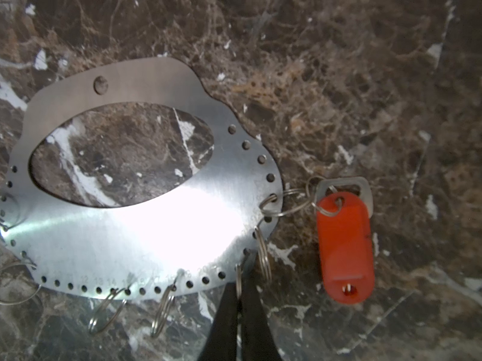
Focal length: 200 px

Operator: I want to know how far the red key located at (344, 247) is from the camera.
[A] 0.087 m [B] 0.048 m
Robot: A
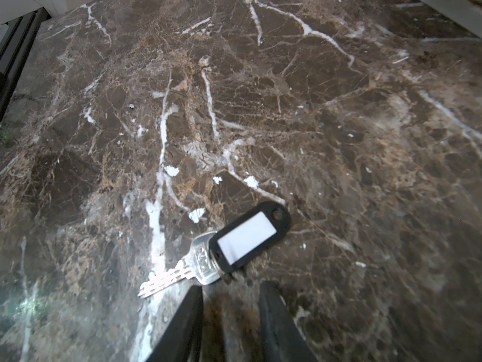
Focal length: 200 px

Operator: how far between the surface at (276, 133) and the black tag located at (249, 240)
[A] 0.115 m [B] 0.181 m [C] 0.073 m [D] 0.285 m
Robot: C
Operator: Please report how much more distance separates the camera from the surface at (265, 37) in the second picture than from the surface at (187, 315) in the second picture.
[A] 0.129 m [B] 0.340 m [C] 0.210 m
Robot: A
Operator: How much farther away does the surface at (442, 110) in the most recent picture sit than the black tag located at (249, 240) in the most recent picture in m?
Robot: 0.023 m
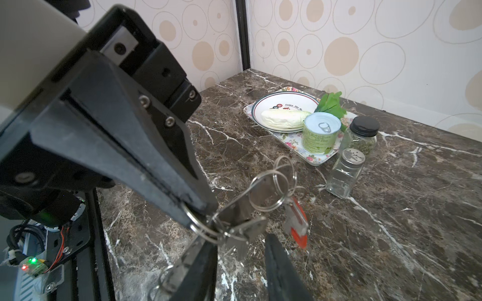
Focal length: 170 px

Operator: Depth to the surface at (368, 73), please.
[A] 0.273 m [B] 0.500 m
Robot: B
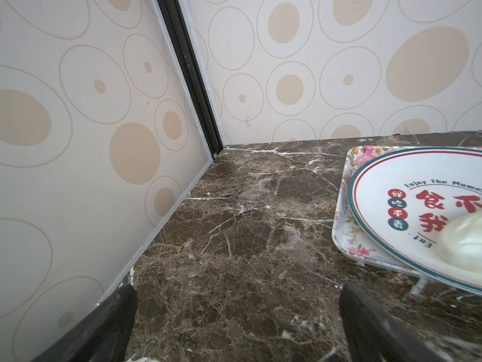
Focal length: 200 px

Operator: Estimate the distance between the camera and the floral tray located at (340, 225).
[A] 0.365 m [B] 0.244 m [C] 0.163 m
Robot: B
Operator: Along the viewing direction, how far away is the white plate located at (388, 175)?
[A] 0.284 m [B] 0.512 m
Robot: A
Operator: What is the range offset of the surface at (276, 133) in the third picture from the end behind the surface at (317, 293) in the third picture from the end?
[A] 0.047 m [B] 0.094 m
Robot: A
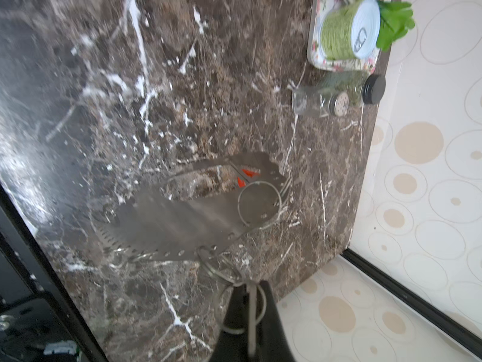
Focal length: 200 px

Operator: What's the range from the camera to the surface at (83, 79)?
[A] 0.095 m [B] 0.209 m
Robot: B
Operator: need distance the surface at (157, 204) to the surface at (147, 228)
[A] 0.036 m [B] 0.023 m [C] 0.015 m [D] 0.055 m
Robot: A
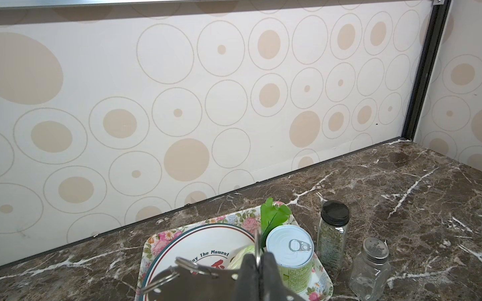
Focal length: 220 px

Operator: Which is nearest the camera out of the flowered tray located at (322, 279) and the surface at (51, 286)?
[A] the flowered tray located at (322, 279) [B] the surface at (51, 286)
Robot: A
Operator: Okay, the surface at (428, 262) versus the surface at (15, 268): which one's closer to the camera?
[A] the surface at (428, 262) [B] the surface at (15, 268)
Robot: A
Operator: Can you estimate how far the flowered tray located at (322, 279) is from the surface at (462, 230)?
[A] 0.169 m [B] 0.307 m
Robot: B
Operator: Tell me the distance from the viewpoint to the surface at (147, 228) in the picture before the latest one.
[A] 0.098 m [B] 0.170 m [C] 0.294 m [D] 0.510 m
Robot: C
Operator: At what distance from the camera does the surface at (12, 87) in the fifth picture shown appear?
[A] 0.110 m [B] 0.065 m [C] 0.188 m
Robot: C
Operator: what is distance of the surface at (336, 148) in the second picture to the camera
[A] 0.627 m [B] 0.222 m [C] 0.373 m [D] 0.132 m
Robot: D
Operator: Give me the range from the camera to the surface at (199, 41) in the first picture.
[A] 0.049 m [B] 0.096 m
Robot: B
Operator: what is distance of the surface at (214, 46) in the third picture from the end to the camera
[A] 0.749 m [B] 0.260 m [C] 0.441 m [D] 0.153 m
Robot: C
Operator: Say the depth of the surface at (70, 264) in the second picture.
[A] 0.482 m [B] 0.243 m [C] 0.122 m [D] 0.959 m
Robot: C
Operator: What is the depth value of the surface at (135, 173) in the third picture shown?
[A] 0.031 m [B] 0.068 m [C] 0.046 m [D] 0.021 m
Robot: B
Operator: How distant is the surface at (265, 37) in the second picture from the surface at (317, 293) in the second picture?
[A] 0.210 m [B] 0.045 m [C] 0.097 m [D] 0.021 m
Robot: A
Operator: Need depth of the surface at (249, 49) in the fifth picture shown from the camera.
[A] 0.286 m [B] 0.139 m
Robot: A
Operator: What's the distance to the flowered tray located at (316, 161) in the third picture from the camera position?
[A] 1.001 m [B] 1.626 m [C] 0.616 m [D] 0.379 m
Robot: D
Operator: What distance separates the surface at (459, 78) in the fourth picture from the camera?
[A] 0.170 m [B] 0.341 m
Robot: B
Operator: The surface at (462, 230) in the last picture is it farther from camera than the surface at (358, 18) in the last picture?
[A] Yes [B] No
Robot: B
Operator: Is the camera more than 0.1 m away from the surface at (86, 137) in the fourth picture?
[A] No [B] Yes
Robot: B
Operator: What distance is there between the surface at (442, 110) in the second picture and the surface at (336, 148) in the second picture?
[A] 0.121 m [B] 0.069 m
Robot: B
